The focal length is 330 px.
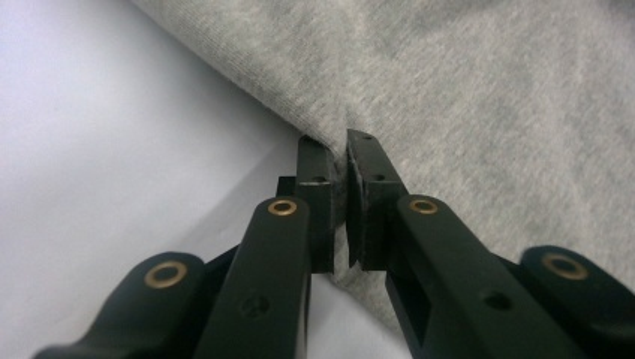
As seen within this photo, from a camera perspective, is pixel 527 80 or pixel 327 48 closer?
pixel 327 48

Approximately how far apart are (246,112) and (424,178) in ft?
0.214

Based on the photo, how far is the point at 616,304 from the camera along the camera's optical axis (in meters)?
0.053

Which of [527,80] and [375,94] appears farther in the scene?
[527,80]

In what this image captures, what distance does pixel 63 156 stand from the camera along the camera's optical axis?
95 mm

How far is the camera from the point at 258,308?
0.051 m

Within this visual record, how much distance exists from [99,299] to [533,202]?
0.147 meters

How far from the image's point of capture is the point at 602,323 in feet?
0.163

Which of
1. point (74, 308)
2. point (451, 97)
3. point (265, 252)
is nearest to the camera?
point (265, 252)

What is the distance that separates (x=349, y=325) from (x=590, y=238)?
0.103m

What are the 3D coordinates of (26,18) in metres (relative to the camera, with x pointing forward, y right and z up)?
(0.103, -0.093, 0.052)

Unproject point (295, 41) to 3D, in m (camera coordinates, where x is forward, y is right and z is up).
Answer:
(0.105, -0.007, 0.045)

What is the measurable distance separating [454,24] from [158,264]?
142mm

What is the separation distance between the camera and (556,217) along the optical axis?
0.406 ft

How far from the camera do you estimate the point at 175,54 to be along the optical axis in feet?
0.365

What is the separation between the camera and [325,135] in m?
0.097

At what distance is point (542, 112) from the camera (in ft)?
0.452
